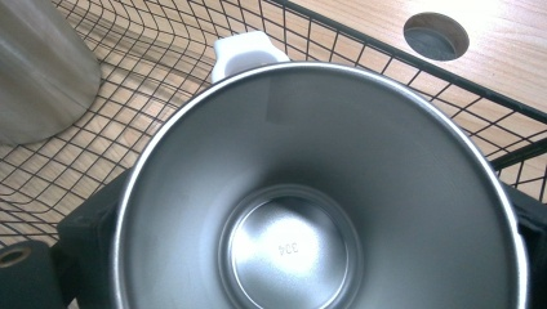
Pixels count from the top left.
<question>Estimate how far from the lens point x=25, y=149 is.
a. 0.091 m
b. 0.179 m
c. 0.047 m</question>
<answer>b</answer>
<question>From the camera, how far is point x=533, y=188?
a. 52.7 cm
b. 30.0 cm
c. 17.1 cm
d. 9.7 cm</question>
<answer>c</answer>
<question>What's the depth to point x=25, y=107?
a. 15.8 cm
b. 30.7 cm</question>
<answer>a</answer>
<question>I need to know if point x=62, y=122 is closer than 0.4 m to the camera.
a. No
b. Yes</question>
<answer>b</answer>
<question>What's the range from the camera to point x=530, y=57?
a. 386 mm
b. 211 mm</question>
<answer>b</answer>
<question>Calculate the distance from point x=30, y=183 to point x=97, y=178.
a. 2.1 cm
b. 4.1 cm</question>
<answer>b</answer>
